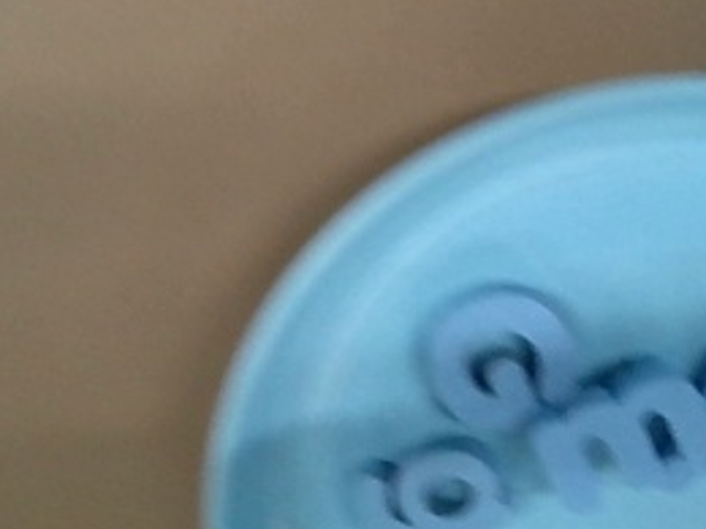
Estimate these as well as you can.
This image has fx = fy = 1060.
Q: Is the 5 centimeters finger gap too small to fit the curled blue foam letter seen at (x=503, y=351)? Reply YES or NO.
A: NO
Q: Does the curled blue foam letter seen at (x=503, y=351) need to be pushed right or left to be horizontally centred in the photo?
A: left
